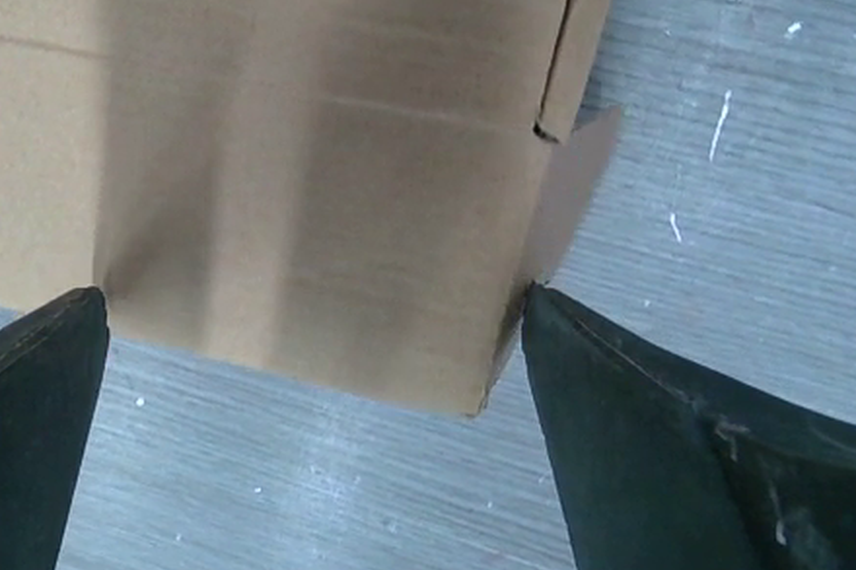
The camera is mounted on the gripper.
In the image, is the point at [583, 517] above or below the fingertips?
below
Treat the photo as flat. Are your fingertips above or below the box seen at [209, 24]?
below
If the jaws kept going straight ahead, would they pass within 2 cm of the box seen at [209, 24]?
no
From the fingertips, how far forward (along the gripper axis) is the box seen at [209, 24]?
1.8 cm
